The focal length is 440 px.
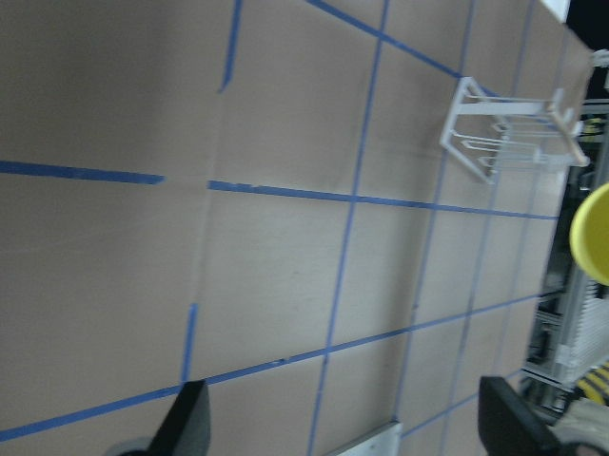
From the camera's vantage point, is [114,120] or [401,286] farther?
[401,286]

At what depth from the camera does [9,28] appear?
13.58 inches

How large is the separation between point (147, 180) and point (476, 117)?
2.217ft

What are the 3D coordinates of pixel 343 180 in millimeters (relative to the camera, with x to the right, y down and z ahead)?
(52, -73, 641)

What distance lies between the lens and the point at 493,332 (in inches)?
44.83

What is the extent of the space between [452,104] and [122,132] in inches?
23.52

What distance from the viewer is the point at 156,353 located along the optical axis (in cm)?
48.3

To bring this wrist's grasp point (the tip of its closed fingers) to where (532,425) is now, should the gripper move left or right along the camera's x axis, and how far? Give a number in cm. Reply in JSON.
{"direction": "right", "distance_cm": 4.6}

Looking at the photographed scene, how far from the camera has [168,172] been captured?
17.98 inches

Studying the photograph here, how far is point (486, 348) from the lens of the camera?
3.699 feet

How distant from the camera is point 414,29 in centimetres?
69.3

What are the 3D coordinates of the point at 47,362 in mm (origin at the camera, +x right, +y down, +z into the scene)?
(-240, 123, 407)

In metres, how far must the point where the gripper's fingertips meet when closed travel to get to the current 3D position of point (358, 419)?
0.68

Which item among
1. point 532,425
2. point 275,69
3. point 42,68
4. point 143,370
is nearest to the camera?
point 532,425

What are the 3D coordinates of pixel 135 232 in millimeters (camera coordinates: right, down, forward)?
(-172, 2, 443)

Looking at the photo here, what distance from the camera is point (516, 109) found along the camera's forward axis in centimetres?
73.0

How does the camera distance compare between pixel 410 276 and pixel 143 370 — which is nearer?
pixel 143 370

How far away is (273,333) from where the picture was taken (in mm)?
600

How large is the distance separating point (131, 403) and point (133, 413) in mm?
13

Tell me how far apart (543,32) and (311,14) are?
74.6 centimetres

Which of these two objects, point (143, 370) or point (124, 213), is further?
point (143, 370)

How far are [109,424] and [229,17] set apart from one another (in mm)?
449

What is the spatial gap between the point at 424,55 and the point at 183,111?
1.478 feet

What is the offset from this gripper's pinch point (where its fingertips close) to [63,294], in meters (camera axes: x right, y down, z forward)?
(-0.237, 0.002, 0.246)

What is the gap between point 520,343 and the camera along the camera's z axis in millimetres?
1301

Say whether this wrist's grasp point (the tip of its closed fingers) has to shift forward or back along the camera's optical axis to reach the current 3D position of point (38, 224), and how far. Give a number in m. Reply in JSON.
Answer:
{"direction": "forward", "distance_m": 0.223}

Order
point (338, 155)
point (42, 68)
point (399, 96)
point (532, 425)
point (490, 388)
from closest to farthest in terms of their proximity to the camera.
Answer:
point (532, 425) → point (490, 388) → point (42, 68) → point (338, 155) → point (399, 96)
